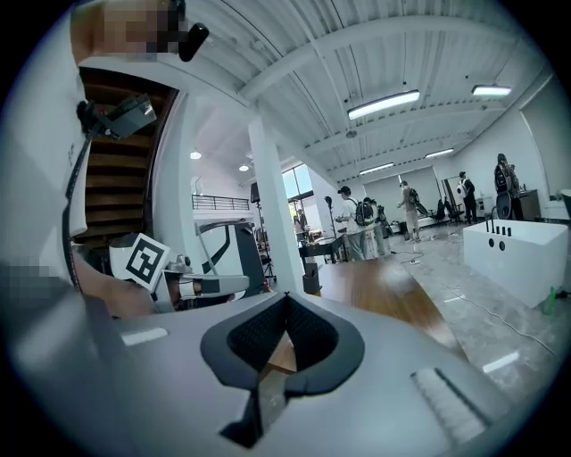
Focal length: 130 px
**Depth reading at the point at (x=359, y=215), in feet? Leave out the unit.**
7.1

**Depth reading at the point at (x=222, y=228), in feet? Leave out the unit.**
4.2

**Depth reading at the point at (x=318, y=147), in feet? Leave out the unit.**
8.7

